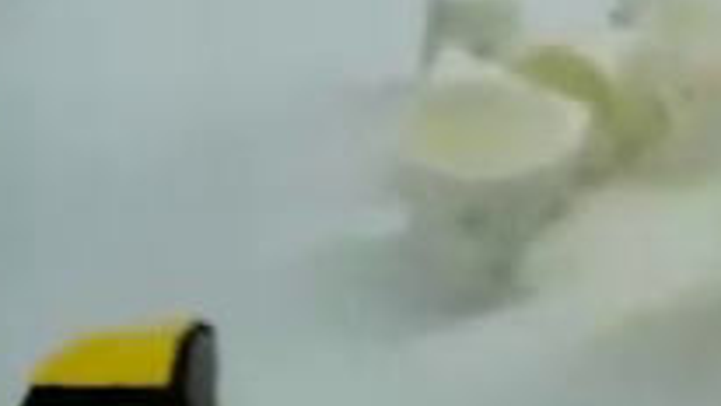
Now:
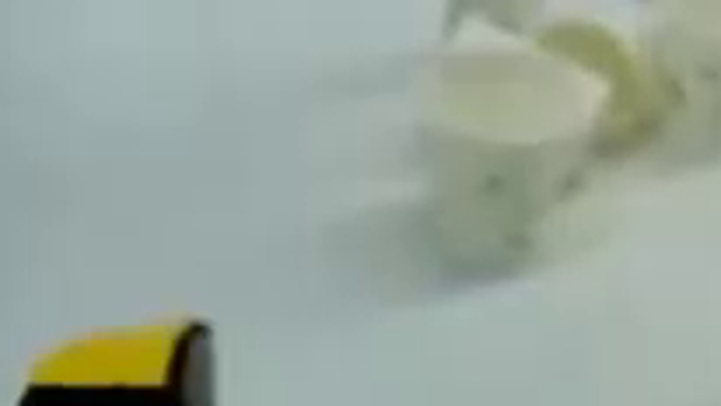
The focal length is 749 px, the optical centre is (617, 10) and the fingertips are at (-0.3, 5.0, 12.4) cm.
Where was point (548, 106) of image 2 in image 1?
[528, 137]
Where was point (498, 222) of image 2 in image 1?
[479, 257]
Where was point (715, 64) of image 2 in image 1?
[698, 84]
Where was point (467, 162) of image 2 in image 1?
[446, 199]
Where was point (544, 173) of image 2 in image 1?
[526, 203]
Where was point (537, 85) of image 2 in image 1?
[516, 116]
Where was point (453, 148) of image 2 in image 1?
[431, 185]
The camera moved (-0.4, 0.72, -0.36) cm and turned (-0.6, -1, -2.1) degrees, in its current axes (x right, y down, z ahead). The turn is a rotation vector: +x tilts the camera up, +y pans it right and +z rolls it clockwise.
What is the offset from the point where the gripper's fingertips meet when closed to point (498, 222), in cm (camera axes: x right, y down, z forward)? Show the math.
In image 1: (479, 257)
Lens distortion: too large to triangulate
Depth by eye ≈ 30.5 cm
Right of the camera ≈ -5.0 cm
Down from the camera ≈ 9.0 cm
Offset = (right, down, depth) - fingertips = (-5.0, 9.0, 30.5) - (-0.3, 5.0, 12.4) = (-4.7, 4.0, 18.1) cm
Would closing now pinch that exact spot? no
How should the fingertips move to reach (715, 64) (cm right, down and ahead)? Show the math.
In image 1: (698, 84)
Lens distortion: small
With the camera's turn undone = (698, 84) rotated by (0.6, 1, 2.1) degrees = (709, 79)
Parallax in y = 79 - 64 = 15 px
Pixels from centre = 79 - 10 = 69 px
Depth = (focal length · move down - pixels from centre · move ahead) / parallax = (749 · 0.72 - 69 · (-0.36)) / 15 = (539.28 - (-24.84)) / 15 = 564.12 / 15 = 37.6 cm
Right of the camera = (x - centre x) · depth / focal length = (715 - 617) · 37.6 / 749 = 4.9 cm
Down from the camera = (y - centre y) · depth / focal length = (64 - 10) · 37.6 / 749 = 2.7 cm
Offset = (right, down, depth) - fingertips = (4.9, 2.7, 37.6) - (-0.3, 5.0, 12.4) = (5.2, -2.3, 25.2) cm
Would closing now pinch that exact spot? no
